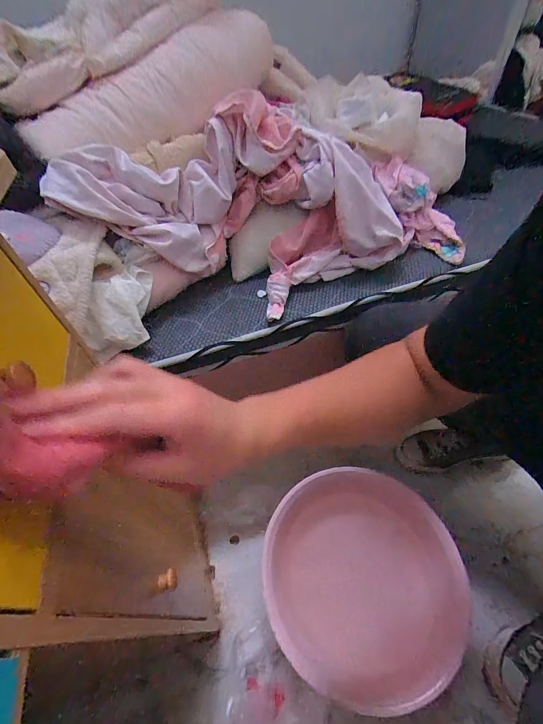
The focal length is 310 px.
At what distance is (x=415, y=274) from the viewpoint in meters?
0.648

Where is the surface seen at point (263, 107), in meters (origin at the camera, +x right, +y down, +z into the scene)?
(-0.017, -0.535, 0.648)

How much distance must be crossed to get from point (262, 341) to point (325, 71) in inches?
35.25

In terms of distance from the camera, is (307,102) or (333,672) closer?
(333,672)

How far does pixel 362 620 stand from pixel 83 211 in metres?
0.907

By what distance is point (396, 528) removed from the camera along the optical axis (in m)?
0.711

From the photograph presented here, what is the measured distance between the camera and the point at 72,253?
0.507 metres

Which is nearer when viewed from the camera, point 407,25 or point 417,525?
point 417,525

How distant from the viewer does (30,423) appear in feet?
0.640

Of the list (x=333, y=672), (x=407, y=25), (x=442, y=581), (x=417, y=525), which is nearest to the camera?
(x=333, y=672)

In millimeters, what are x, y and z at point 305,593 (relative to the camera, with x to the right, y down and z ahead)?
(69, 465, 619)

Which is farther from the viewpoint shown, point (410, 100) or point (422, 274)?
point (410, 100)

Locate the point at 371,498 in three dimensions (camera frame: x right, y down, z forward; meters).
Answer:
(0.240, 0.327, 0.741)

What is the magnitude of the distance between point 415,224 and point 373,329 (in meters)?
0.245

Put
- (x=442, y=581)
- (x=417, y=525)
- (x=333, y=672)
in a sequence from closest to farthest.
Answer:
(x=333, y=672) < (x=442, y=581) < (x=417, y=525)

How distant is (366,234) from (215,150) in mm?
349

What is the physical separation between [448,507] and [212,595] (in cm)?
57.2

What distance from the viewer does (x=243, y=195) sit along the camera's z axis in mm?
671

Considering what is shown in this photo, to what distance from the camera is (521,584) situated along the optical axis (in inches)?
24.17

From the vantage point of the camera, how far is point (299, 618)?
0.580 m

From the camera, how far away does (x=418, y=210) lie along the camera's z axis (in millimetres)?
671

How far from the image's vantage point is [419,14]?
0.776 metres

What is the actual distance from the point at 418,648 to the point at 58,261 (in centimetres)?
92.5
